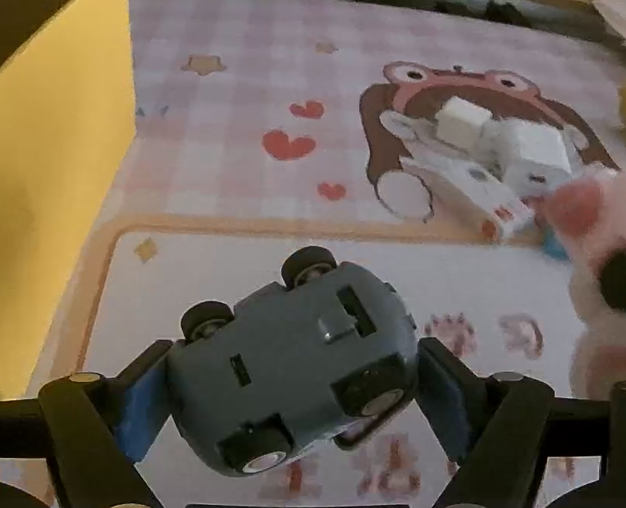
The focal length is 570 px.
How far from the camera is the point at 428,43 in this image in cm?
50.5

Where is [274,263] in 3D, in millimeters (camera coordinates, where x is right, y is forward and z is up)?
(-19, 287, -5)

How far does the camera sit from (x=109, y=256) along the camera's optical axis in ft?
0.912

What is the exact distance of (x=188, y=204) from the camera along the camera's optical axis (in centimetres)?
31.2

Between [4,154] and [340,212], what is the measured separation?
18.8 cm

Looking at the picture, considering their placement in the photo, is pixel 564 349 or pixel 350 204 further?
pixel 350 204

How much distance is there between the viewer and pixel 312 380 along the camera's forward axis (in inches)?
4.68

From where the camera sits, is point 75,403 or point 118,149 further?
point 118,149

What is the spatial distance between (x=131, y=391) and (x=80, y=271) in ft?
0.589

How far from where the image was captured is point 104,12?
247 mm

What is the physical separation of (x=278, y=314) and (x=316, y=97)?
0.309 meters

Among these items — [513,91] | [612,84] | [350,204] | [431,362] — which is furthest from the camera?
[612,84]

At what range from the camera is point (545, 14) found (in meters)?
0.623

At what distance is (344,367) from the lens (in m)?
0.120

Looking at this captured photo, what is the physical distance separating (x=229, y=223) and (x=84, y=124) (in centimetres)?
9.3

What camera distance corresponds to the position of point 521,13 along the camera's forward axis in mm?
629

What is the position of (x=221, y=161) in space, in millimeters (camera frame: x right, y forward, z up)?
(-55, 343, 56)

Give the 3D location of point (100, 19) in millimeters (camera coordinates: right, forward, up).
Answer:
(-102, 246, 111)

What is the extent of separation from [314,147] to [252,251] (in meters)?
0.102

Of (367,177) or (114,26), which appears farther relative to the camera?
(367,177)

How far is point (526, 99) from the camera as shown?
0.449 meters

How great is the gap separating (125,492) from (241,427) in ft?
0.169

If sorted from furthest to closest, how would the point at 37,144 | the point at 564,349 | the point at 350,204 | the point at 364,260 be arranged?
the point at 350,204 > the point at 364,260 > the point at 564,349 > the point at 37,144
